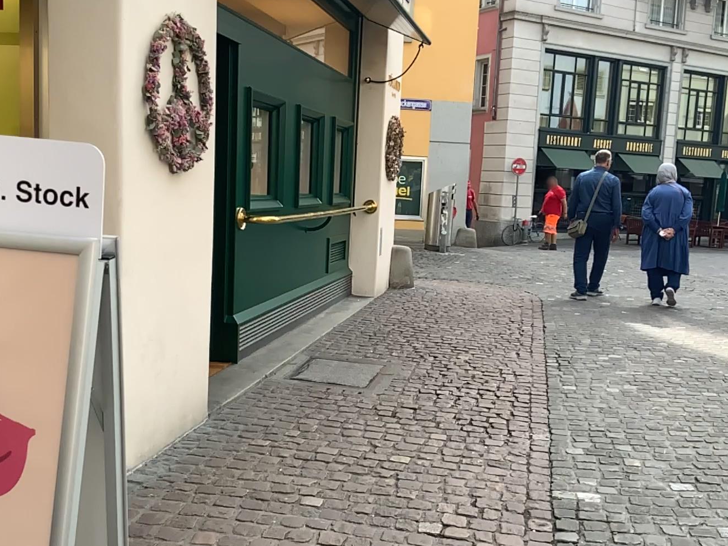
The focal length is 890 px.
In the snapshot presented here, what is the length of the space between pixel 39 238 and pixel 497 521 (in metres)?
2.32

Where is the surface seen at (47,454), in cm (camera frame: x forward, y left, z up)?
(168, 60, -34)

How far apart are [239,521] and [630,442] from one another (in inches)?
86.5

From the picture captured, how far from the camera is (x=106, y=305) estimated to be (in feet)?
5.74

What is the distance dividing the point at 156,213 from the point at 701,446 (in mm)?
2899

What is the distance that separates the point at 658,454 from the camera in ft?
14.1

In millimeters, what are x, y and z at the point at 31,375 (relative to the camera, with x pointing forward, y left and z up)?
(1694, 631, -196)

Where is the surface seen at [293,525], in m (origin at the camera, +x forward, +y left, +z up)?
(3.29, 0.26, -0.94)

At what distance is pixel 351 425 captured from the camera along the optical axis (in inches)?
183

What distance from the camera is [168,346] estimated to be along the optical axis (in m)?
3.95

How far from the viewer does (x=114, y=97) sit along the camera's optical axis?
3.43m

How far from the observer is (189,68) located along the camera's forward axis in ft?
12.9

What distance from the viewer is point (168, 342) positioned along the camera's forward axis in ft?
12.9

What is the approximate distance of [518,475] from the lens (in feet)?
13.1

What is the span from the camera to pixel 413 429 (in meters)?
4.61
